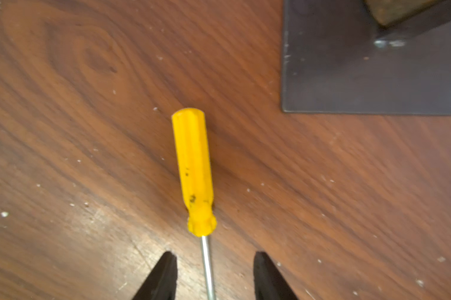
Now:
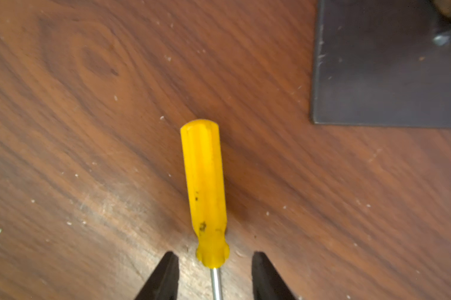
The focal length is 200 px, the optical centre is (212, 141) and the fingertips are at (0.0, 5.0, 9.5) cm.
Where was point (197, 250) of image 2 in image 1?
[188, 222]
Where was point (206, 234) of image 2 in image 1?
[195, 205]
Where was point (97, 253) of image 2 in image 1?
[97, 230]
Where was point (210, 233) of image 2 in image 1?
[199, 204]
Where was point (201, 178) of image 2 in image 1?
[190, 157]
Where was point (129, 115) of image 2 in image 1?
[126, 107]
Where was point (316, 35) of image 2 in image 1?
[282, 39]
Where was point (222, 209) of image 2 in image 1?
[209, 184]
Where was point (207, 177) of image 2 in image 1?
[195, 155]
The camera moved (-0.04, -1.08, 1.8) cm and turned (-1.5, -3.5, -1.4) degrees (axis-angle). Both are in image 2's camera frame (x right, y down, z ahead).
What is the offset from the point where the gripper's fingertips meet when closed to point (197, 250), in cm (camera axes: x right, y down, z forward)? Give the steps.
Match in image 1: (188, 222)
Lens distortion: small
With the camera's turn undone = (188, 222) rotated by (1.5, 3.5, 1.4) degrees = (199, 215)
Disparity in y = 215 - 250 = -35 px
Pixels from centre = 215 - 141 = 74 px
Depth = (focal length * move down - pixels from centre * move ahead) / disparity = (200 * (-1.08) - 74 * 1.8) / (-35) = (-216 - 133.2) / (-35) = -349.2 / (-35) = 10.0 cm
Right of the camera: about -0.8 cm
Down from the camera: about 5.1 cm
Offset = (right, down, depth) - fingertips = (-0.8, 5.1, 10.0) - (0.0, 5.0, 9.5) = (-0.8, 0.1, 0.5) cm
Would closing now pinch that exact spot? yes
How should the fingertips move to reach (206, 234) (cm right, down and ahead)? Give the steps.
Match in image 1: (195, 205)
Lens distortion: small
With the camera's turn undone = (195, 205) rotated by (1.5, 3.5, 1.4) degrees = (206, 199)
Disparity in y = 199 - 234 = -35 px
Pixels from centre = 199 - 141 = 58 px
Depth = (focal length * move down - pixels from centre * move ahead) / disparity = (200 * (-1.08) - 58 * 1.8) / (-35) = (-216 - 104.4) / (-35) = -320.4 / (-35) = 9.2 cm
Right of the camera: about -0.3 cm
Down from the camera: about 4.0 cm
Offset = (right, down, depth) - fingertips = (-0.3, 4.0, 9.2) - (0.0, 5.0, 9.5) = (-0.3, -1.0, -0.3) cm
Would closing now pinch that exact spot? maybe
